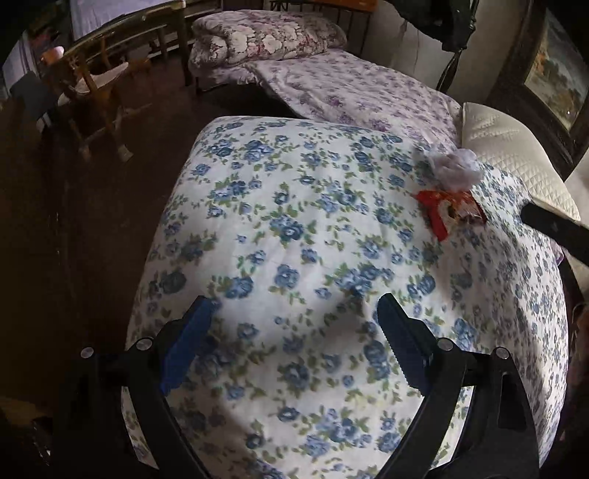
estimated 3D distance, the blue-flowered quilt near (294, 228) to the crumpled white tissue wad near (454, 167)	150 mm
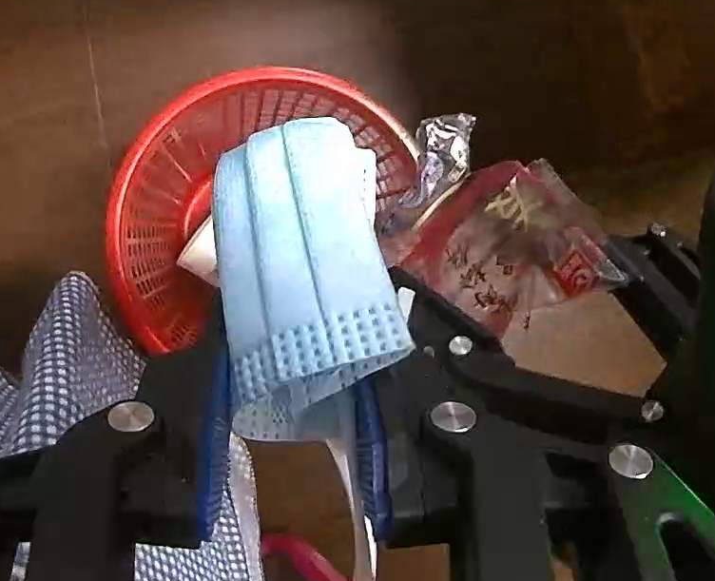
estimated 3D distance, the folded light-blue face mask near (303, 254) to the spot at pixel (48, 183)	459 mm
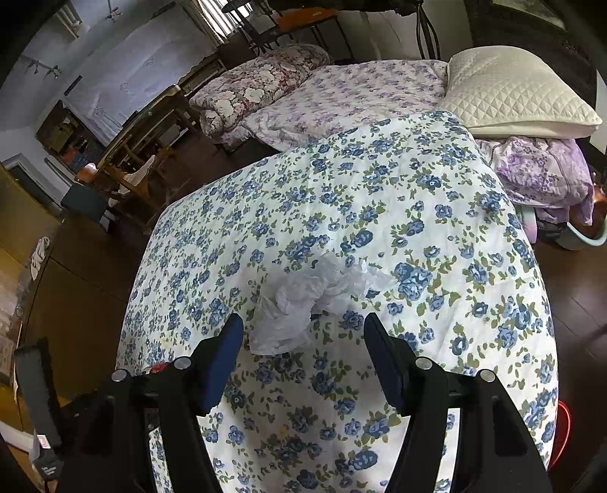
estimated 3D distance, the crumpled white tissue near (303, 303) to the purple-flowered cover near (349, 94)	897 mm
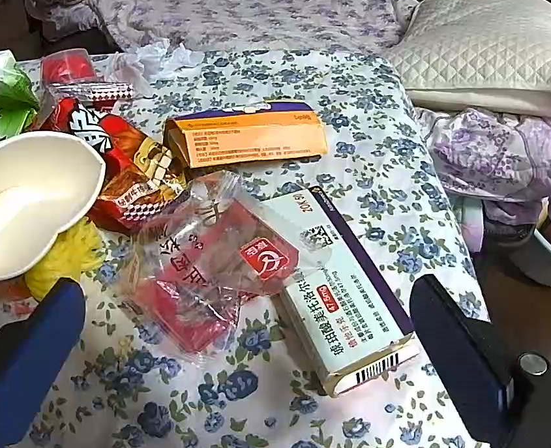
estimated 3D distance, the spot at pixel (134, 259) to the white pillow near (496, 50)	533 mm
